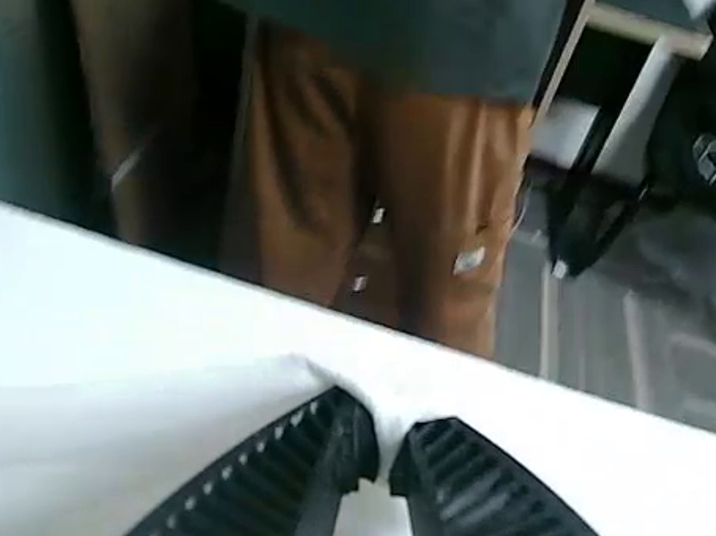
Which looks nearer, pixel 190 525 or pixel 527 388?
pixel 190 525

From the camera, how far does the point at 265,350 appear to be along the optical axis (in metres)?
0.529

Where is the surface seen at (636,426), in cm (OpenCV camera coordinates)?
(21.4, 12.2, 52.9)

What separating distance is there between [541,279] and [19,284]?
4.364 feet

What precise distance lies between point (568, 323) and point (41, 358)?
128.1 centimetres

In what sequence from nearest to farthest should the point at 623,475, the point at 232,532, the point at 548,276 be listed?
the point at 232,532 → the point at 623,475 → the point at 548,276

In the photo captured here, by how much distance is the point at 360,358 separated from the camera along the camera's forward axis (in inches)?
21.12

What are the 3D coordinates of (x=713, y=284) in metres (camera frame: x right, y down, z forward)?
(0.903, 0.041, 1.742)

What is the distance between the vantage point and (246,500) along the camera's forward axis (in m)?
0.099

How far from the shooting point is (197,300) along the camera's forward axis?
1.823ft

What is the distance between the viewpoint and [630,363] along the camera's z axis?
1517 mm

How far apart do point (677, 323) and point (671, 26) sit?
0.712 meters

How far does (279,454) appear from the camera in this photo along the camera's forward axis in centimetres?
11.1

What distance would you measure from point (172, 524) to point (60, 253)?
518 millimetres

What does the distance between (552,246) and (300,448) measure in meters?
1.749

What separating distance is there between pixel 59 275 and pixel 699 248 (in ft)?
5.437

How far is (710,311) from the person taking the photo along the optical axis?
1707 mm

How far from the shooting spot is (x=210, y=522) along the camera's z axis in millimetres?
95

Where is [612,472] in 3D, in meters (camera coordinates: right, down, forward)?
(0.183, 0.147, 0.494)

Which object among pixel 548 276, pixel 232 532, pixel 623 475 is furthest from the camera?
pixel 548 276

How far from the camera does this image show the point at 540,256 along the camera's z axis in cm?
175.3

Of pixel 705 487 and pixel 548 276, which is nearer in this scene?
pixel 705 487
